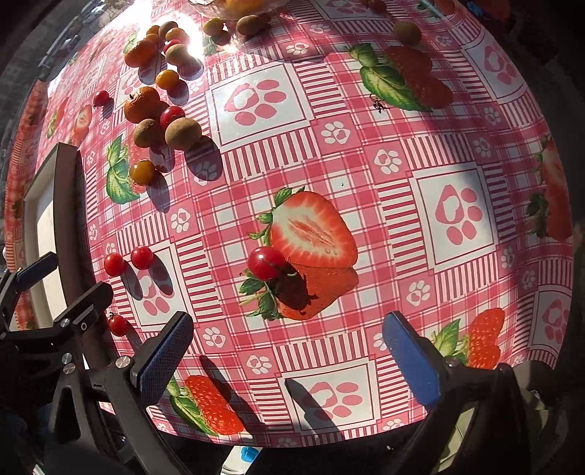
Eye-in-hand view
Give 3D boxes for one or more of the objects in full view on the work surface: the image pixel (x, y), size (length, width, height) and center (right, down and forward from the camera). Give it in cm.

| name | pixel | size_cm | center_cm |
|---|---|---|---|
| brown kiwi fruit | [182, 133] | [2.5, 2.2, 2.5] | [-7.8, -7.6, 14.3] |
| red cherry tomato | [142, 257] | [1.7, 1.6, 1.7] | [-11.7, 1.5, 15.2] |

